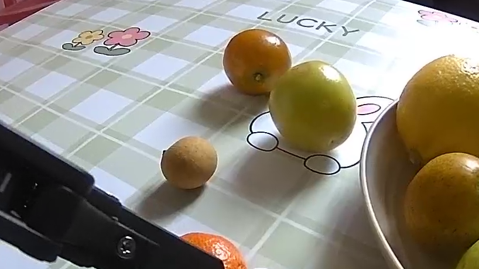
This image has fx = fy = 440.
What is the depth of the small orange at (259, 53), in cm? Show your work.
Real span ≈ 4.1 cm
Edges: (233, 86), (275, 34)
Apparent span = sqrt((275 - 233)^2 + (86 - 34)^2) = 67 px
Depth = focal length * real span / apparent span = 440 * 4.1 / 67 = 26.9 cm
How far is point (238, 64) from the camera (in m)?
0.258
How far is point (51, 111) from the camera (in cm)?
29.3
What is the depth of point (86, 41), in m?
0.374
